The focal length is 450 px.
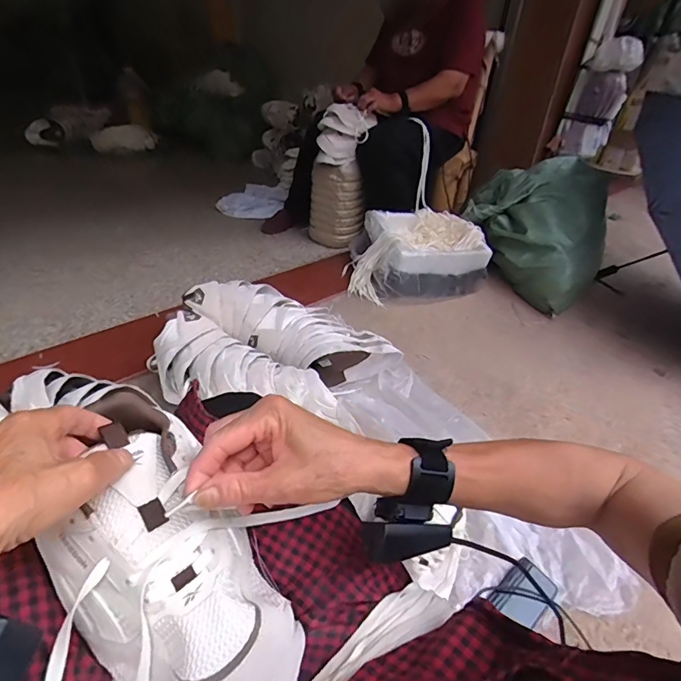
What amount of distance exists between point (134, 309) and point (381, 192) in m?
0.857

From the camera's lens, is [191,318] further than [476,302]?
No

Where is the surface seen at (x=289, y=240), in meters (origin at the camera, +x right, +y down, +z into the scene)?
(-0.181, -0.356, 1.590)

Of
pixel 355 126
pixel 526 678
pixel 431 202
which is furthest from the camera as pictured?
pixel 431 202

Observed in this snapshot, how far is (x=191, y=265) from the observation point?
1.366 m

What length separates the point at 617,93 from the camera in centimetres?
165.2

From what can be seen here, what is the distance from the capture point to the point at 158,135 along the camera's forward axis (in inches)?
94.41

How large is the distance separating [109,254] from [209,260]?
0.321 m

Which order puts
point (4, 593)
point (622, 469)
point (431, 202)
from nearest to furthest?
point (4, 593), point (622, 469), point (431, 202)

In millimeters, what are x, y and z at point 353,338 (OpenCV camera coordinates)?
(29, -5, 1016)

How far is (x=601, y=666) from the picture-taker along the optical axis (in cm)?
23.5

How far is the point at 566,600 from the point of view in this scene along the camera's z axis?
2.538 feet

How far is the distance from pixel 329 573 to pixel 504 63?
1.759m

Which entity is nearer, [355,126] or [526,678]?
[526,678]

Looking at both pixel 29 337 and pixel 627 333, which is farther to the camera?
pixel 627 333

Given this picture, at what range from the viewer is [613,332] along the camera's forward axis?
1481mm

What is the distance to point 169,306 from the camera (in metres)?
1.200

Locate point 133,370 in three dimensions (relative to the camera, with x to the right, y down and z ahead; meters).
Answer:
(-0.422, 0.061, 0.908)

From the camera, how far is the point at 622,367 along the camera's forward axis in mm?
1323

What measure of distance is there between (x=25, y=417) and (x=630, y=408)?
1.349m

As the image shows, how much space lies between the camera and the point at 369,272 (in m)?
1.343

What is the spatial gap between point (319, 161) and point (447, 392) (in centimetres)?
82.8

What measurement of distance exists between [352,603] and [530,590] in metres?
0.549
